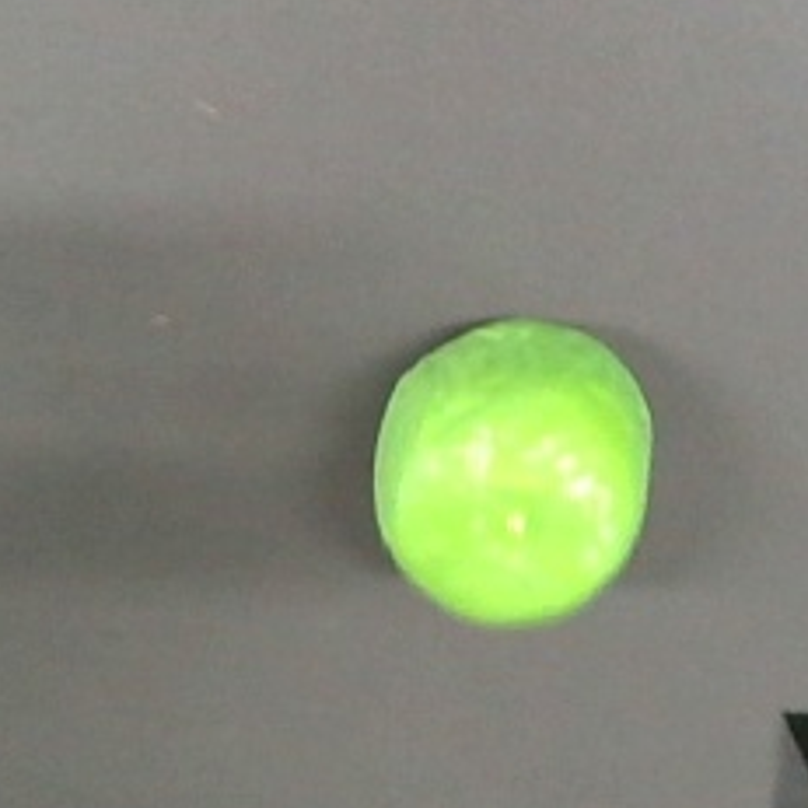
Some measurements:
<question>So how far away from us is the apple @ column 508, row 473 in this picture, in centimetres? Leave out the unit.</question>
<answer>32.1</answer>
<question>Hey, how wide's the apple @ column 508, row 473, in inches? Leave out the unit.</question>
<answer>2.7</answer>
